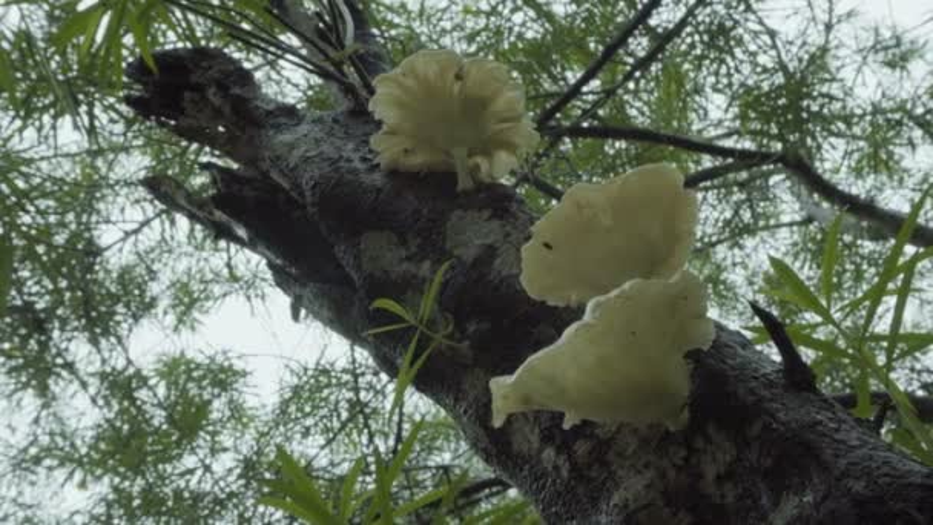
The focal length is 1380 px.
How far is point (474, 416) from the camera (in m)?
0.682
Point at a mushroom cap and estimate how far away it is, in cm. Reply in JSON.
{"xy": [617, 358], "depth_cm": 59.3}
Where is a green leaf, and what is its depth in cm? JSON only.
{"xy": [890, 264], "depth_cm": 63.3}
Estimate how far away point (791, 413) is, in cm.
57.2
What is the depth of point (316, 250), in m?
0.881
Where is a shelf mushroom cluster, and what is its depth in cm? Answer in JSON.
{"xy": [619, 300], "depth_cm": 57.8}
